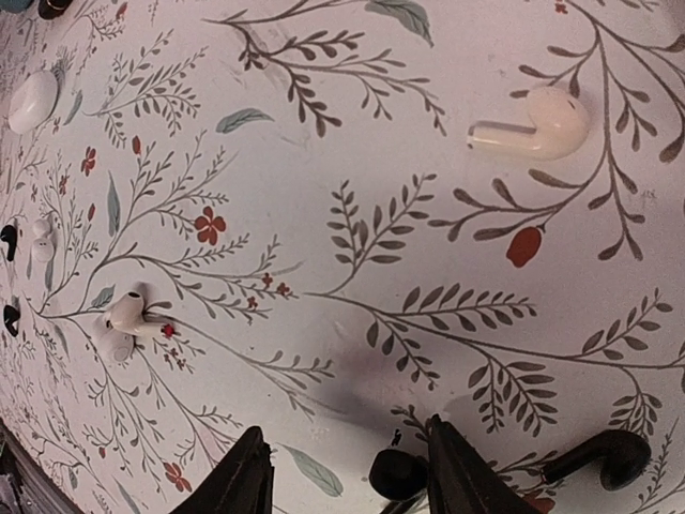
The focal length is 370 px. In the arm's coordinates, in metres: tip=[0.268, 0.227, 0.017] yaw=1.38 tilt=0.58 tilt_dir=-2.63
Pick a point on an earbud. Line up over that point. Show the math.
Earbud: pixel (560, 118)
Spot straight below the gripper: (362, 425)
Gap right in the image ≈ 0.055 m
Gap up in the image ≈ 0.082 m
Image right, in the arm's axes = (cos(yaw), sin(yaw)) = (cos(1.38), sin(1.38)) = (0.190, 0.982)
Image up, in the arm's axes = (-sin(yaw), cos(yaw)) = (-0.982, 0.190)
Move = gap right × image right + gap up × image up = 0.055 × (0.190, 0.982) + 0.082 × (-0.982, 0.190) = (-0.070, 0.070) m
Target = tip + move = (0.268, 0.227) + (-0.070, 0.070) = (0.198, 0.297) m
Distance to move = √((-0.070)² + 0.070²) = 0.099 m
Lined up before moving (within 0.02 m)? 0.099 ≥ 0.02, so no
